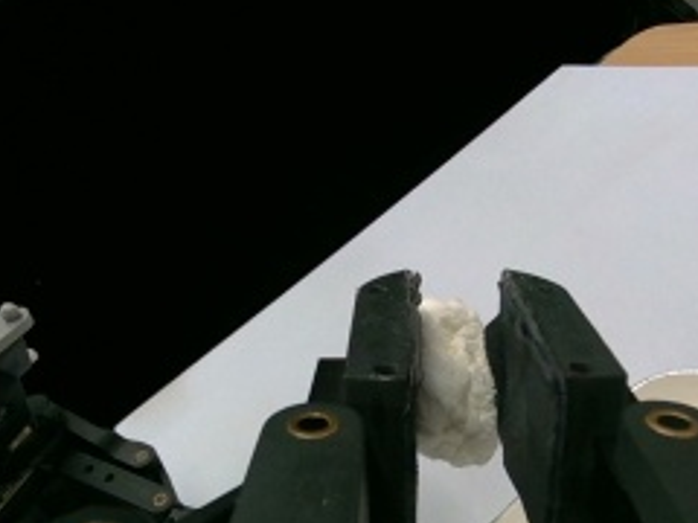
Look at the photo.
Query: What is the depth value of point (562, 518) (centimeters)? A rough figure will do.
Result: 7
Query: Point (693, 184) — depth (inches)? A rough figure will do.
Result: 13
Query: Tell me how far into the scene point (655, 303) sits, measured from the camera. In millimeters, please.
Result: 284
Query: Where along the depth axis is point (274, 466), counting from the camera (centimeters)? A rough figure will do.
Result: 6
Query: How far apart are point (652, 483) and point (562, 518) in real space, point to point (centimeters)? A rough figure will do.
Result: 2
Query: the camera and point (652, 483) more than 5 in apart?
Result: no
